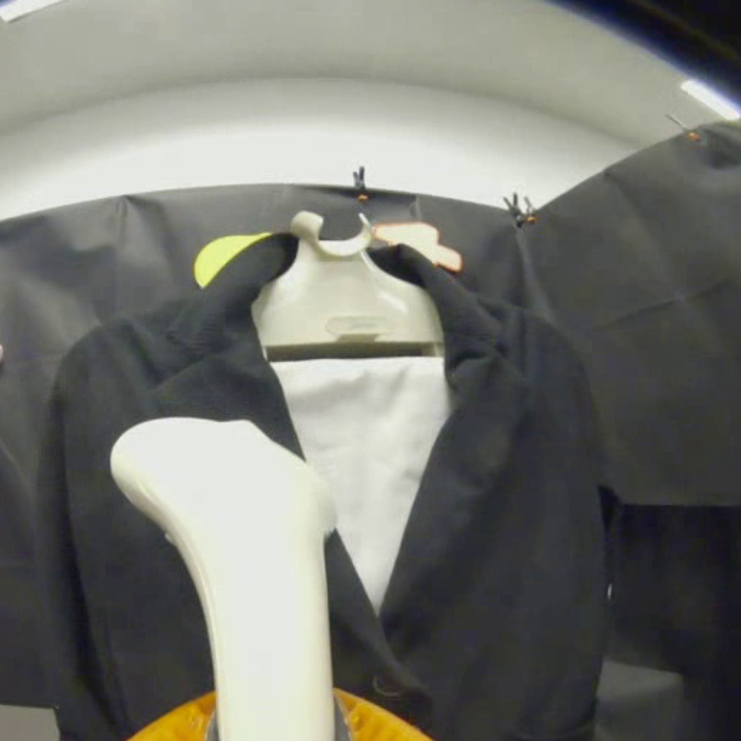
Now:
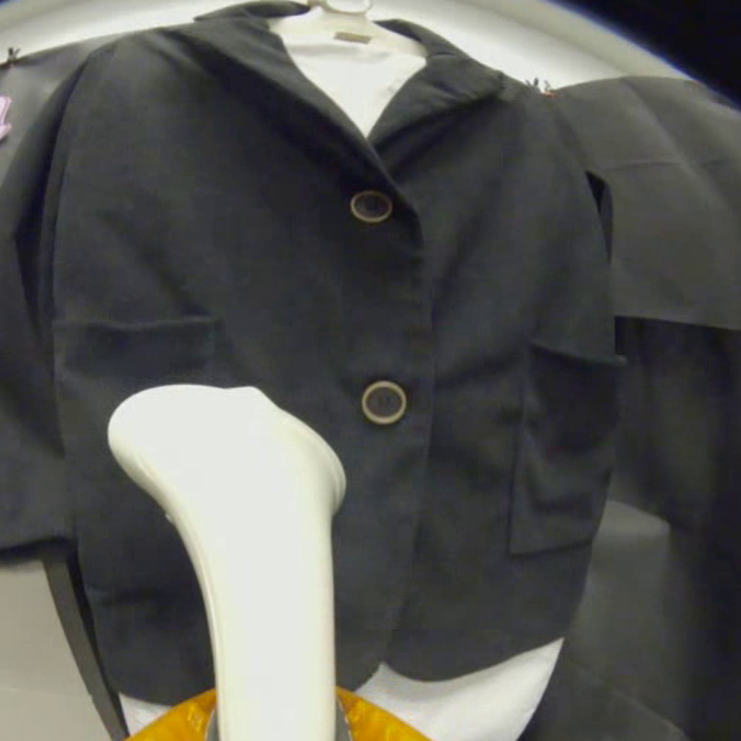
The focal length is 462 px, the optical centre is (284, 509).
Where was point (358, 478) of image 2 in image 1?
out of view
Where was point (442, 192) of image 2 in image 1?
[457, 618]
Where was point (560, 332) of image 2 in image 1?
[550, 699]
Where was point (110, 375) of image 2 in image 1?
out of view
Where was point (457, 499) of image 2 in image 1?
out of view
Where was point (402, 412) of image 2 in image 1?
out of view
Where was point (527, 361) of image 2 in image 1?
[517, 738]
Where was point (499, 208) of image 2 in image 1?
[509, 609]
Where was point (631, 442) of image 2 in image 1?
[640, 612]
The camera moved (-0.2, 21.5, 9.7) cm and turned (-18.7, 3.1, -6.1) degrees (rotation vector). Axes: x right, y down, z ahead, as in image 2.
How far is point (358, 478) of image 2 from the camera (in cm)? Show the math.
Same point in image 1: out of view, so can't triangulate
Estimated depth: about 23.2 cm
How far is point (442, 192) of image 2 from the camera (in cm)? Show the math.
Same point in image 1: (457, 618)
Lens distortion: too large to triangulate
Estimated depth: about 19.6 cm
